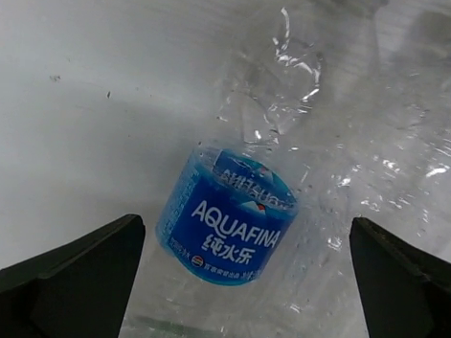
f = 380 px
### Sideways distance, fingertips to the blue label @ x=233, y=221?
left by 5mm

